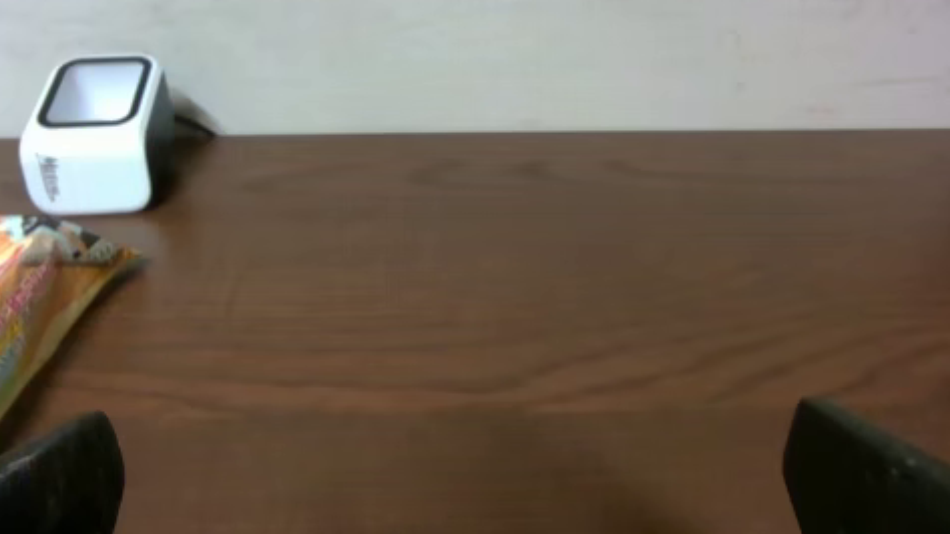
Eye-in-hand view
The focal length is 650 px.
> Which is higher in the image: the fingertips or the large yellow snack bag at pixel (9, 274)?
the large yellow snack bag at pixel (9, 274)
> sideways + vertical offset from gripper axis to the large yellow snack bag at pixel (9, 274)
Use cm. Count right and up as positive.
(-22.1, -8.4)
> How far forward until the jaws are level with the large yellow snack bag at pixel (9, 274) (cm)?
21.6
